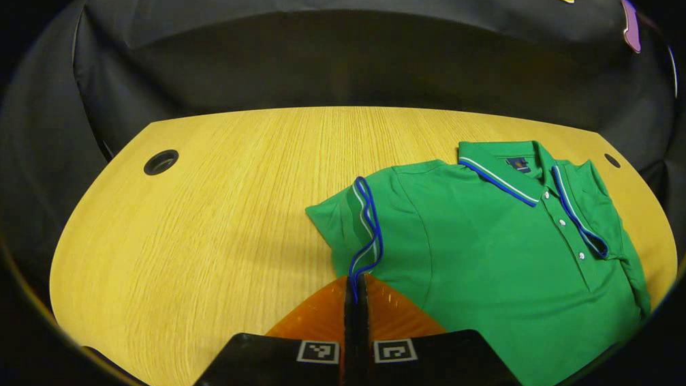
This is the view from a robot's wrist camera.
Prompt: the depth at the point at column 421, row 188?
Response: Approximately 7.5 inches.

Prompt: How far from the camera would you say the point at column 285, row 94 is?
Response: Approximately 10.8 inches.

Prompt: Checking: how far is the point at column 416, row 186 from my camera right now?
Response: Approximately 7.5 inches.

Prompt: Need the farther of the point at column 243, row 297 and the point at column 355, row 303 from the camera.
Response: The point at column 243, row 297.

